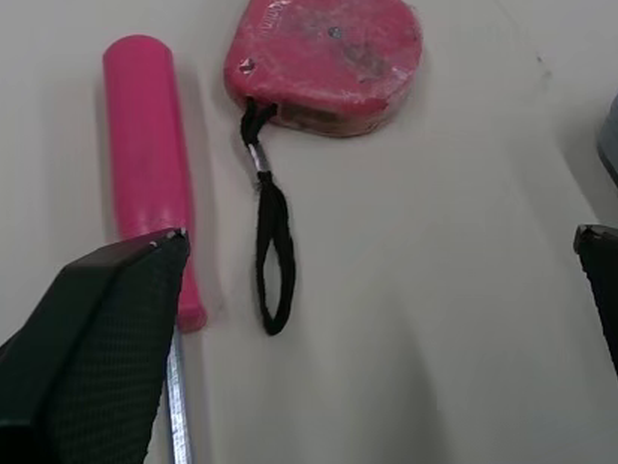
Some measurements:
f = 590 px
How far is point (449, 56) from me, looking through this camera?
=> ~19.0 cm
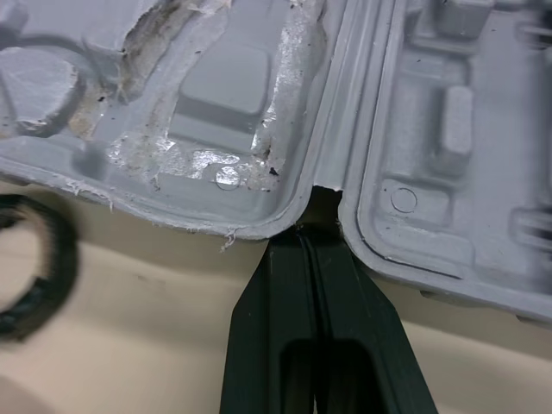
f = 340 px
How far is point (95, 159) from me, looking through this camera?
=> ~9.1 cm
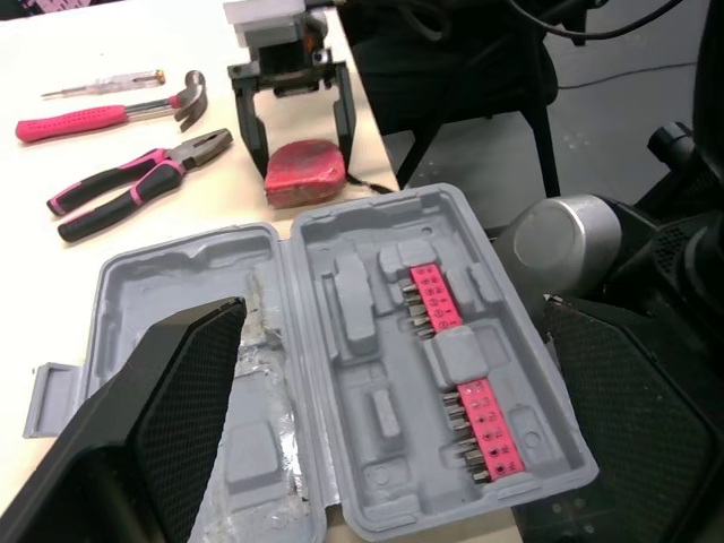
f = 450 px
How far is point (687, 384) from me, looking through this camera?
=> ~6.2 cm
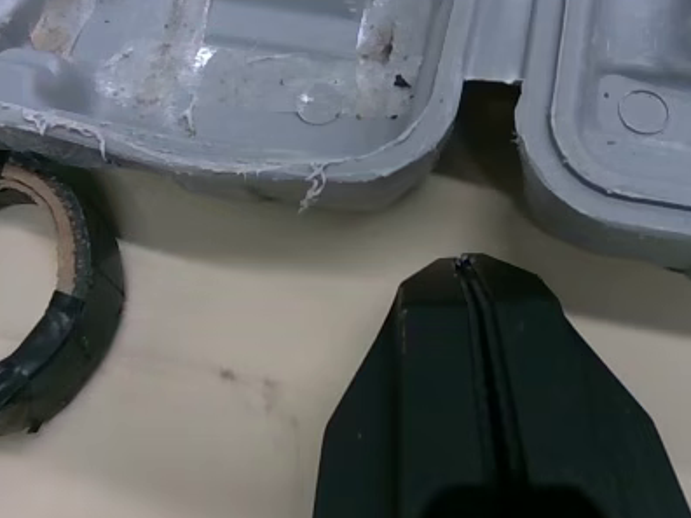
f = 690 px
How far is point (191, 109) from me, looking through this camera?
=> ~11.0 cm
